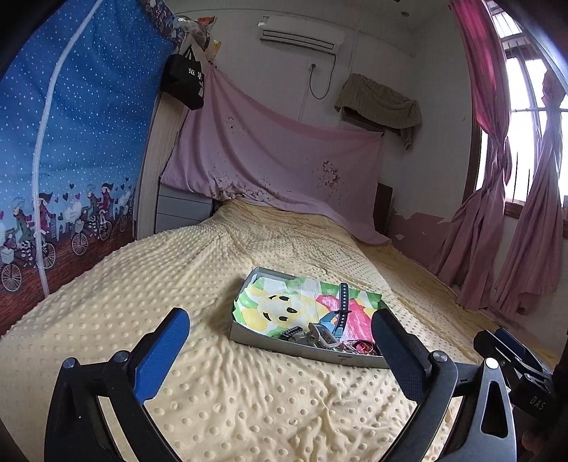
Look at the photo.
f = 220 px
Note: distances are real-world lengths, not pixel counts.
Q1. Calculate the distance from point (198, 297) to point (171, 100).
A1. 54.6 inches

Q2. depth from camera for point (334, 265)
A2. 31.4 inches

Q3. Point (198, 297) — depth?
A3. 14.9 inches

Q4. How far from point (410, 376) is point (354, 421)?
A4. 8.9 inches

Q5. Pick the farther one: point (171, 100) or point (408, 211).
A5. point (408, 211)

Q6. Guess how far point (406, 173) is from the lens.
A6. 65.1 inches

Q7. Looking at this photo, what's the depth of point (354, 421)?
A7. 7.9 inches

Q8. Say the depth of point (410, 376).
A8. 2.4 inches

